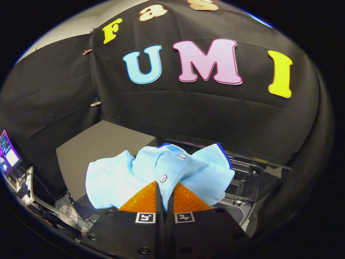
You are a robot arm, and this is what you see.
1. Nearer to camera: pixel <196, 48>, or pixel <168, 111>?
Pixel <196, 48>.
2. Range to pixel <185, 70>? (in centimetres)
59 cm.
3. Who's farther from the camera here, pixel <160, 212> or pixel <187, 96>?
Pixel <187, 96>.
